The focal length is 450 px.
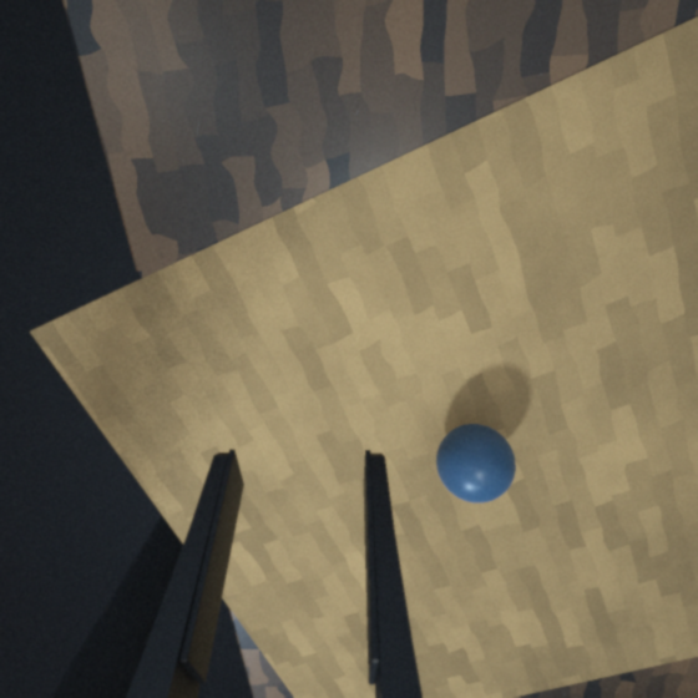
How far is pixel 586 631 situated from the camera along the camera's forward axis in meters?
0.303

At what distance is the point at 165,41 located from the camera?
190mm

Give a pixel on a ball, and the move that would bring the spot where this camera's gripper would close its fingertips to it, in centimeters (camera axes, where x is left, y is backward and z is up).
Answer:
(475, 463), offset (-7.1, -11.3, -2.7)

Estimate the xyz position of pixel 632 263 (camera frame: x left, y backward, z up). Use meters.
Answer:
(-0.134, -0.214, 0.040)

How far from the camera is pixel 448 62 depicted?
0.188m

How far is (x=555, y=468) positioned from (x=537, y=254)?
4.85 inches

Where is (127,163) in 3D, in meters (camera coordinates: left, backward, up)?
(0.102, -0.208, 0.085)

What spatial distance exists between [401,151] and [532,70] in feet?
0.200

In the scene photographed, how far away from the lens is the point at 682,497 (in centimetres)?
26.1

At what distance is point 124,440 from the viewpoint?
26.4 centimetres

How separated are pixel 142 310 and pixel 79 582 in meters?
1.602

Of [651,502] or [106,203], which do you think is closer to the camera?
[651,502]

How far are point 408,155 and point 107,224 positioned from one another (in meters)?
1.011

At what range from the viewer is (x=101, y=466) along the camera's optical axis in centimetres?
126.2

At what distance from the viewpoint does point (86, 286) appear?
107.1 centimetres

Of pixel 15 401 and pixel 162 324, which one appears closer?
pixel 162 324

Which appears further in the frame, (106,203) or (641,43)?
(106,203)

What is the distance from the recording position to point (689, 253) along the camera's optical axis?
211 mm
